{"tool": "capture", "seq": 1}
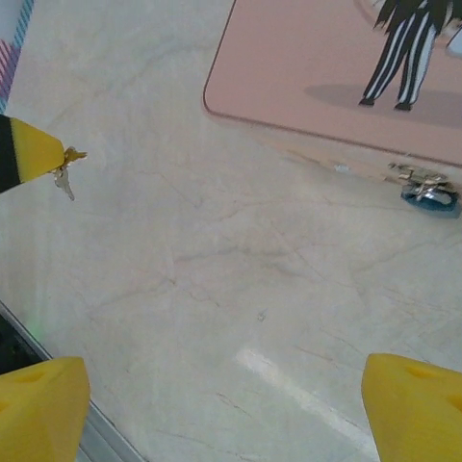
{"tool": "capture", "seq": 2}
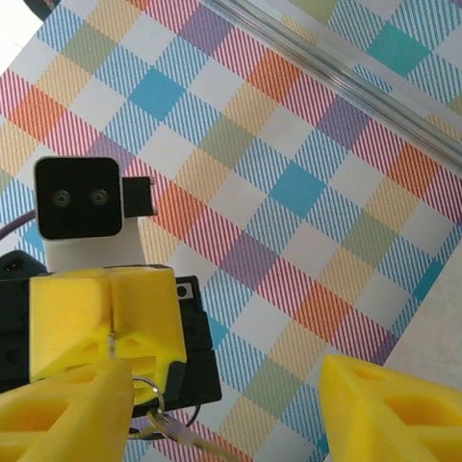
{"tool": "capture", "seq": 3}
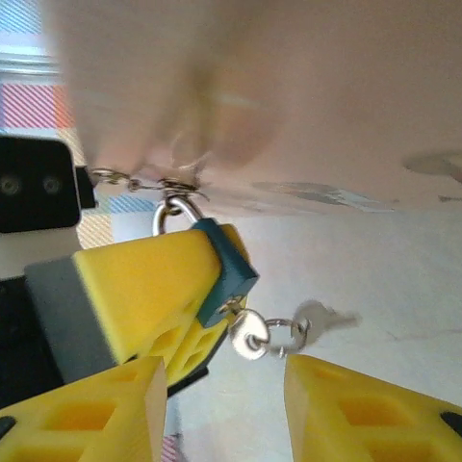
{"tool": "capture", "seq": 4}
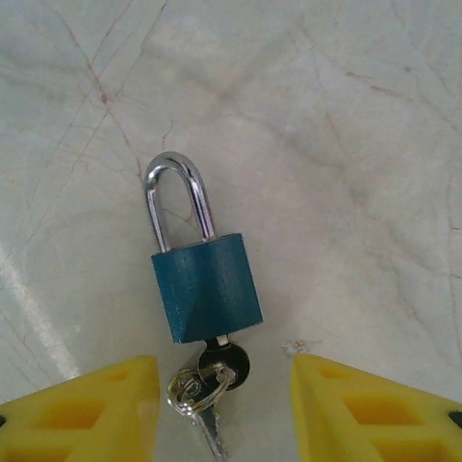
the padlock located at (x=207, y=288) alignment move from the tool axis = 0.4 cm left / 1.8 cm up
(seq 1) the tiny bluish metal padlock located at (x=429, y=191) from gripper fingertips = 13.1 cm
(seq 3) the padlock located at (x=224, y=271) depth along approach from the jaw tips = 2.2 cm
